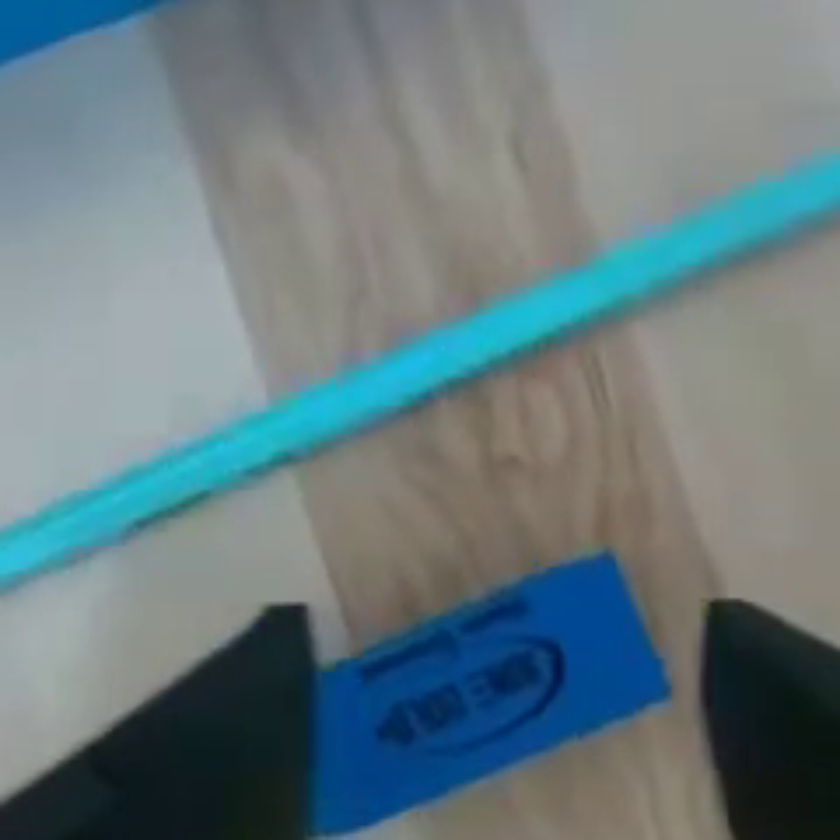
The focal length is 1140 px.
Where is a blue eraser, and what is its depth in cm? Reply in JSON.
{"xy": [477, 691], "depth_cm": 14.3}
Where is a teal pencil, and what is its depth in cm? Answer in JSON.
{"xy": [495, 344], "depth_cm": 14.7}
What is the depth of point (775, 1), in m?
0.149
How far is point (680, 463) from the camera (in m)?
0.149
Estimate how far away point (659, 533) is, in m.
0.150
